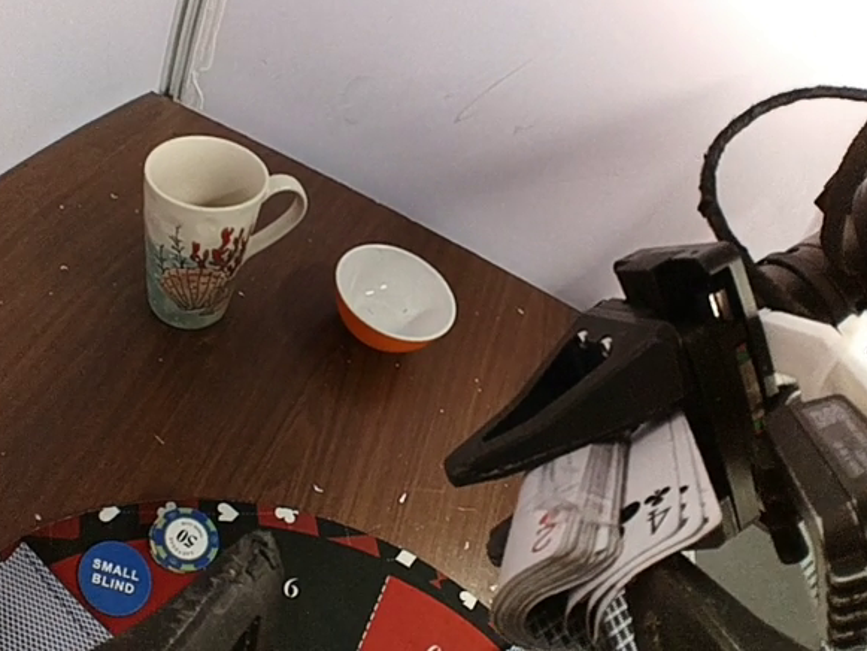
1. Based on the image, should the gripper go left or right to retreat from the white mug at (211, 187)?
right
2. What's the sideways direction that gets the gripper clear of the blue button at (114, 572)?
right
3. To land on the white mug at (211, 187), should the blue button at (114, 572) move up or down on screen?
up
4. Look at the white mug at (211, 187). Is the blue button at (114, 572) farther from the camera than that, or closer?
closer
